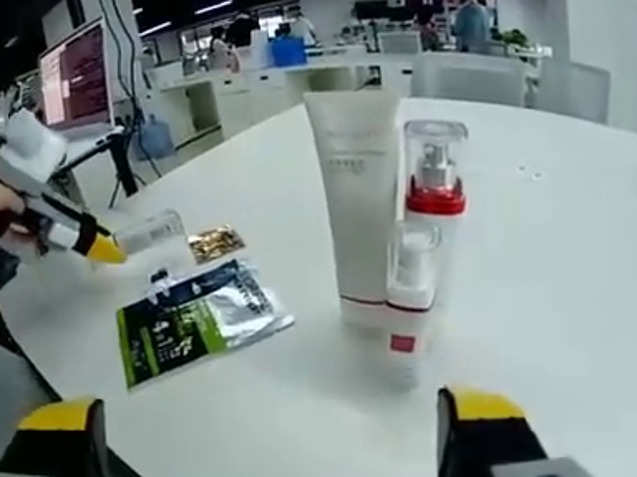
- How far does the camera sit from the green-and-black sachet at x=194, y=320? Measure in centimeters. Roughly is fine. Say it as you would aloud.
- thirty-one centimetres
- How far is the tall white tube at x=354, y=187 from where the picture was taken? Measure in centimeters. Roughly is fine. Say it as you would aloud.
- twenty-two centimetres
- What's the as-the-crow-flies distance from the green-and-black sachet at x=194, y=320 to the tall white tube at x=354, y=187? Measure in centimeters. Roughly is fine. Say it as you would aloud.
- twenty centimetres
